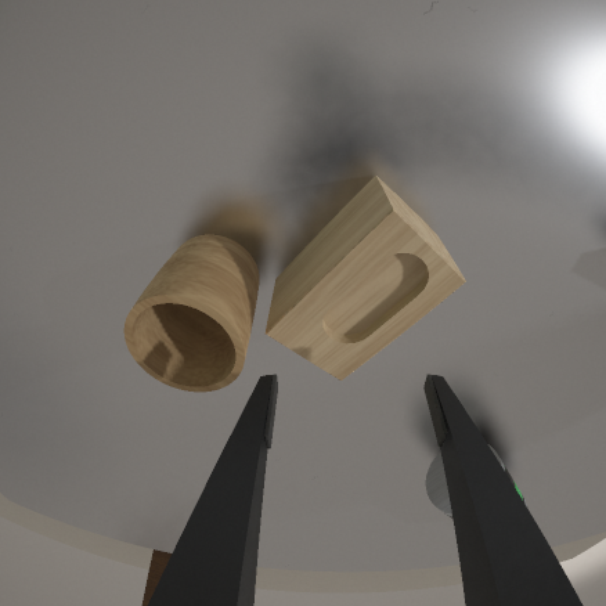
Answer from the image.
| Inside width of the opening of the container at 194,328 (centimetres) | 4.2 |
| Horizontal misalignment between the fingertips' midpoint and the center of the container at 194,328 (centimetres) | 6.3 |
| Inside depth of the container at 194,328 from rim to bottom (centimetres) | 5.0 |
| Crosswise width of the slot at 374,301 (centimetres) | 2.0 |
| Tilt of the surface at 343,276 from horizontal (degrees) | 0 |
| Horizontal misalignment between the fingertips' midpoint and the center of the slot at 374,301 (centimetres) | 1.7 |
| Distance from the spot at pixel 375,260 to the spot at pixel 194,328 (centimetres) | 9.6 |
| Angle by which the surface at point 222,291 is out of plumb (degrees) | 1 |
